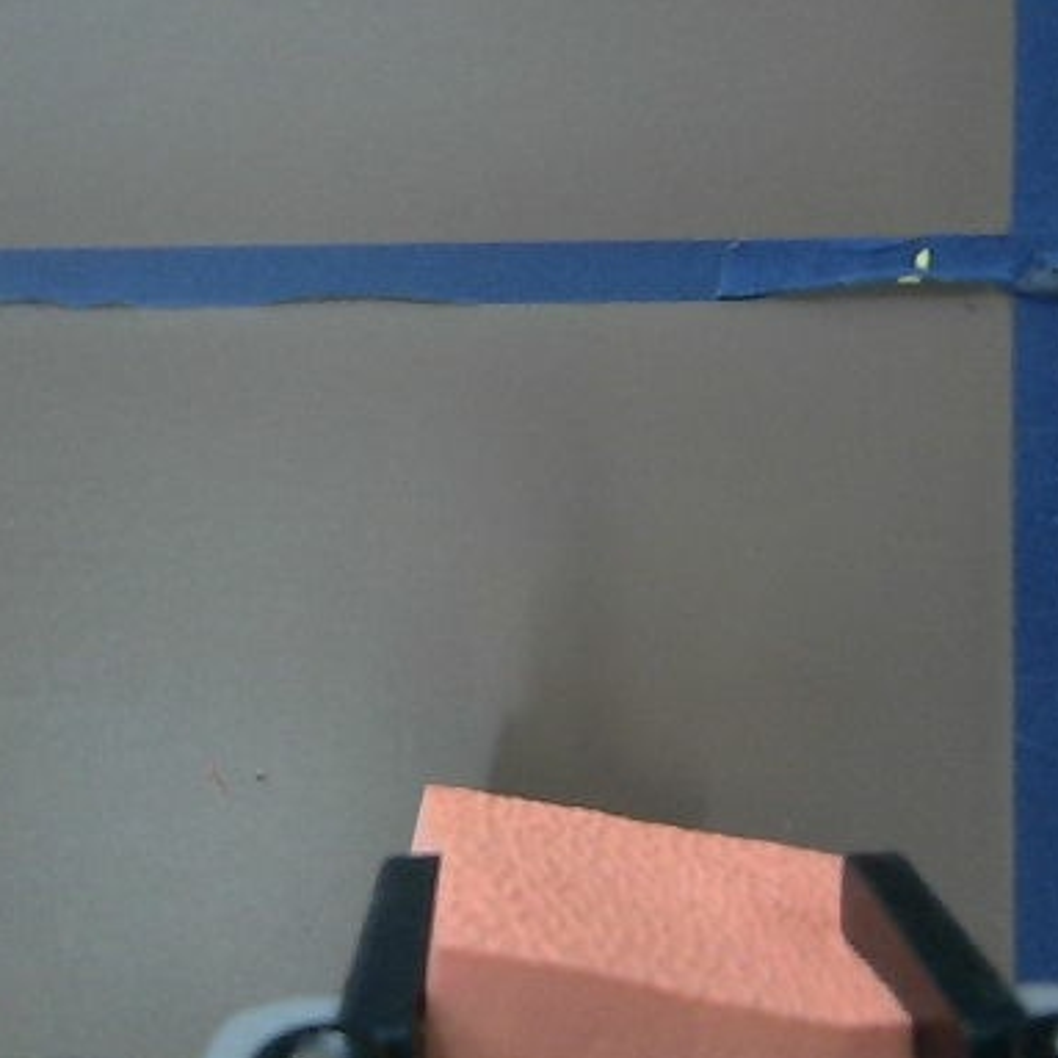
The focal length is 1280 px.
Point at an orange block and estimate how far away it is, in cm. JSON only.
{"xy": [628, 970], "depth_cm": 14.0}
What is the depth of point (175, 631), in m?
0.20
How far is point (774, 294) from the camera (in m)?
0.20
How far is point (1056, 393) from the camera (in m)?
0.20
